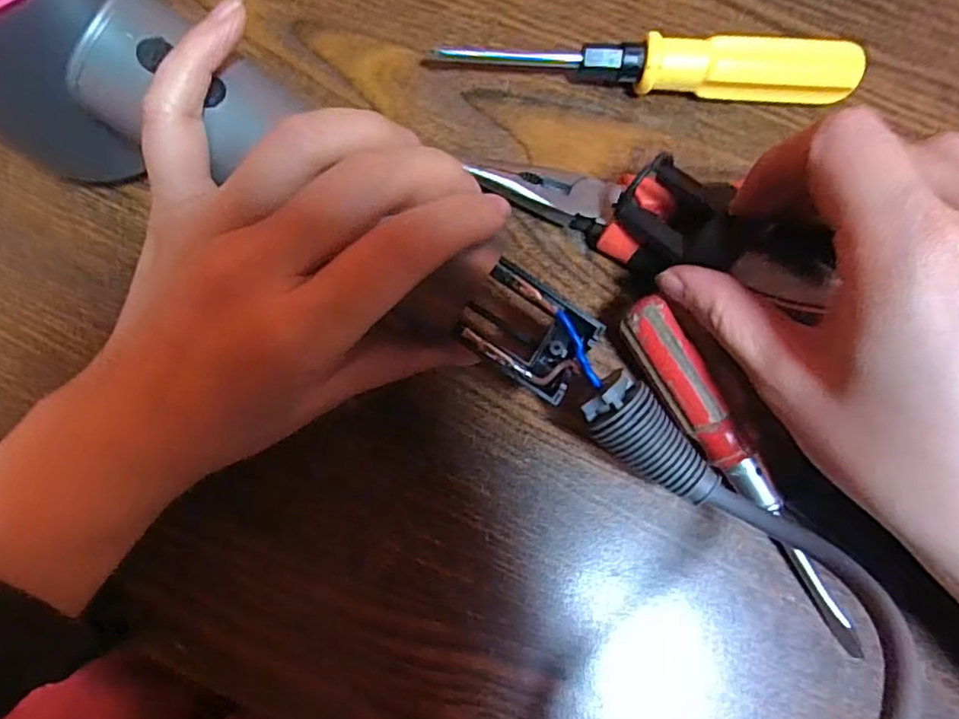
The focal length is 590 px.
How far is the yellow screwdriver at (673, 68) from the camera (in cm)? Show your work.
Opposite edges: (430, 54), (863, 73)
Actual span parallel to the image plane: about 16.5 cm
Span in the image = sqrt((863 - 430)^2 + (73 - 54)^2) = 433 px
Distance = focal length * actual span / span in the image = 590 * 16.5 / 433 = 22.5 cm
